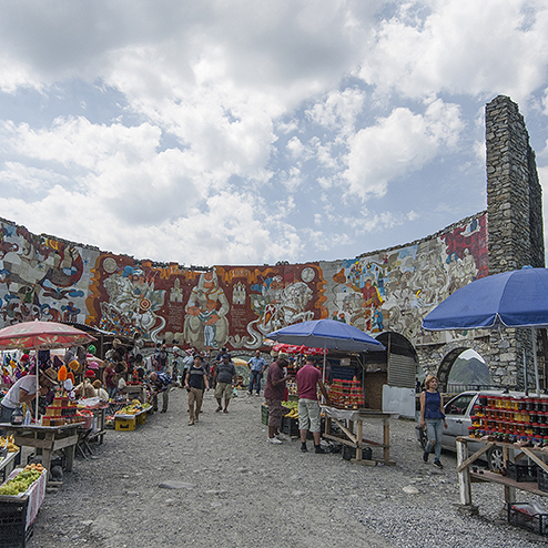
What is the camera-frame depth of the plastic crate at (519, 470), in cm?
540.6
